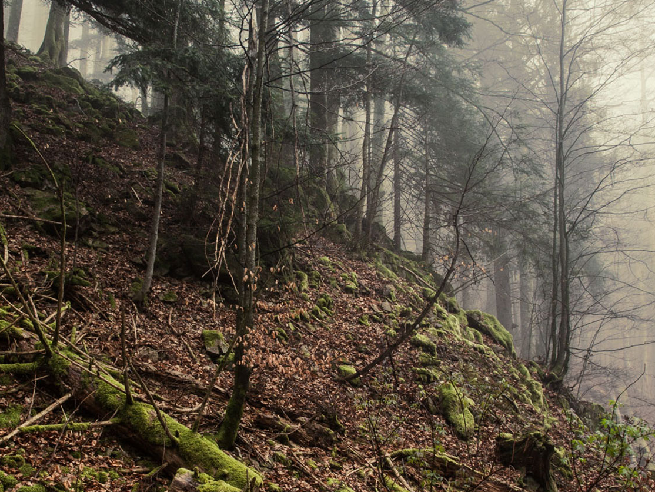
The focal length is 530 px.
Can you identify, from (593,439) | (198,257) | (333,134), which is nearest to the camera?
(593,439)

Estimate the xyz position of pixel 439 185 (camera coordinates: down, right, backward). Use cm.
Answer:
(-186, 360, -1727)

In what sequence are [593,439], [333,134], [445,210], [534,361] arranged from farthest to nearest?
[445,210], [534,361], [333,134], [593,439]

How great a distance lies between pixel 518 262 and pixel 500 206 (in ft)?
15.3

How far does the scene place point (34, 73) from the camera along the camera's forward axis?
14.2 m

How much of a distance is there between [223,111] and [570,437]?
9.23 m

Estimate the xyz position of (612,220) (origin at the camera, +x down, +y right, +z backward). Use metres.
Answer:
(-1.44, 17.87, -33.33)

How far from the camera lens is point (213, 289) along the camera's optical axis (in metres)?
8.87

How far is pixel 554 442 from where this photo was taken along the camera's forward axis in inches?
389

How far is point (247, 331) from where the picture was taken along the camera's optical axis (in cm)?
543

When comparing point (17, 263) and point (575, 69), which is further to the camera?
point (575, 69)

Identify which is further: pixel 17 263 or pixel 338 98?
pixel 338 98

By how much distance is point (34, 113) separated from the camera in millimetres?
11993

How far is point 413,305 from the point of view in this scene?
41.7 ft

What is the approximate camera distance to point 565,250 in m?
12.7

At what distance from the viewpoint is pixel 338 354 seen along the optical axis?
940 cm

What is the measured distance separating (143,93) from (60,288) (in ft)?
16.8

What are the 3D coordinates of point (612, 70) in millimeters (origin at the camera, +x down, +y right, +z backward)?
(-4091, 6822, -13119)

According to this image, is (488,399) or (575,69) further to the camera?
(575,69)

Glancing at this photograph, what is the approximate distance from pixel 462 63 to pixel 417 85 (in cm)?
363

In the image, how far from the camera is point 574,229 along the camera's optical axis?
12755 mm

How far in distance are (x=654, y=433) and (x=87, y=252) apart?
26.8ft

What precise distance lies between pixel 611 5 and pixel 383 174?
712 cm
